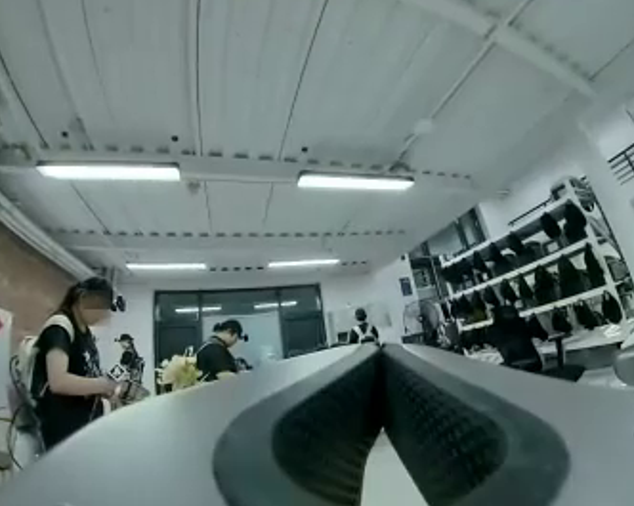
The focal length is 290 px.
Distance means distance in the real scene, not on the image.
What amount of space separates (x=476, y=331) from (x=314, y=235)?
288.6 cm

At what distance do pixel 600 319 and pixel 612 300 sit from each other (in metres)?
0.244

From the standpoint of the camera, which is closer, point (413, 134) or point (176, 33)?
point (176, 33)

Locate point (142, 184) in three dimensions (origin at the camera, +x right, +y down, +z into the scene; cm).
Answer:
(-192.6, -68.3, 296.8)

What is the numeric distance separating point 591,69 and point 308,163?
3.126 meters

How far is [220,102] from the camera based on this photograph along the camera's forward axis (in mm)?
2066

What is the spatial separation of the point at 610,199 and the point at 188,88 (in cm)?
388.6

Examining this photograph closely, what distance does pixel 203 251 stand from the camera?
435.6 cm

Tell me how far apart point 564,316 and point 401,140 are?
2.350 meters

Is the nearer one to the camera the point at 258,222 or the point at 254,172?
the point at 254,172

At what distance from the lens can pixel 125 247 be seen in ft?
13.065

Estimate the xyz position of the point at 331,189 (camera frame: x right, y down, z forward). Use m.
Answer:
(0.165, -0.777, 3.519)

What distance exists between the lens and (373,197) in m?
3.811

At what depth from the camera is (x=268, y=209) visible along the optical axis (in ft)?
12.538

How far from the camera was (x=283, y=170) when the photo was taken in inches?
110.55

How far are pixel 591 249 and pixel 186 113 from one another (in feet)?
11.705

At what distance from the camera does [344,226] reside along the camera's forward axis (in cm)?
466.2

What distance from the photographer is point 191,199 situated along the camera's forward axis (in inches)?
132.66

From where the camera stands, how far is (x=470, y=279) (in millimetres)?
3160

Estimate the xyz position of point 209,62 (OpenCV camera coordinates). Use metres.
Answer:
(-0.793, -1.259, 1.706)

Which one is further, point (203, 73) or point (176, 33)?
point (203, 73)
